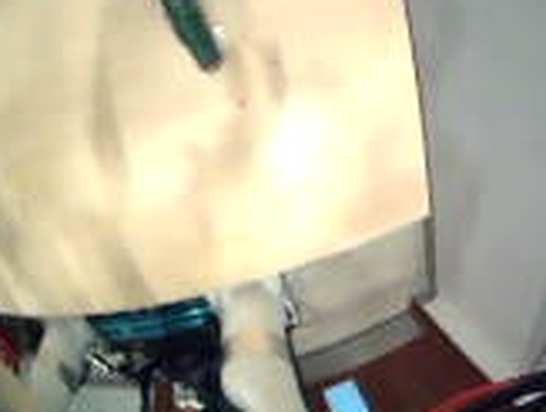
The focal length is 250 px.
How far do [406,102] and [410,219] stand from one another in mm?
209

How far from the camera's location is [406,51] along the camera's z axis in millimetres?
284

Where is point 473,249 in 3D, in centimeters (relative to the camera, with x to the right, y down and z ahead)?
(87.1, 24.9, 90.5)

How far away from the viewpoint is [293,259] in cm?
40.6

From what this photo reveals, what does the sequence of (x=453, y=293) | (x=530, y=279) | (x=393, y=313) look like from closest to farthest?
(x=530, y=279)
(x=453, y=293)
(x=393, y=313)

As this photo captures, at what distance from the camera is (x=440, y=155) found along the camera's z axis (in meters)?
0.919

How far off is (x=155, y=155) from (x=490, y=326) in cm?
154.4

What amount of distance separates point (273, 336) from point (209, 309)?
179mm

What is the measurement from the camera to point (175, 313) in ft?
1.653

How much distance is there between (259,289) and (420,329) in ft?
5.332

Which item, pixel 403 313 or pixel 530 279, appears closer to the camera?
pixel 530 279

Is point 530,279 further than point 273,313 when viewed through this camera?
Yes

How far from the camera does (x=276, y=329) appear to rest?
0.382 meters

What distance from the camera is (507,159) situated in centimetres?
56.3

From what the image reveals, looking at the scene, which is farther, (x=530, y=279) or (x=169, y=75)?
(x=530, y=279)

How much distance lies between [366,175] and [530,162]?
617mm

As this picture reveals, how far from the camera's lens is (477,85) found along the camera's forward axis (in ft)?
1.858

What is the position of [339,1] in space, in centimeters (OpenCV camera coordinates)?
(7.2, -26.8, 25.4)

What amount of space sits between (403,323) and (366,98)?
1.826 meters

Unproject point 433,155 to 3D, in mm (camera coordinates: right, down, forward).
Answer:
(724, -209, 970)

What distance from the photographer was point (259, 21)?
26.6 cm

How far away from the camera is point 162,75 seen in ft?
0.945

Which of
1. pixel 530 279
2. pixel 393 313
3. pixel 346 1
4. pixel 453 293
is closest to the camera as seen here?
pixel 346 1
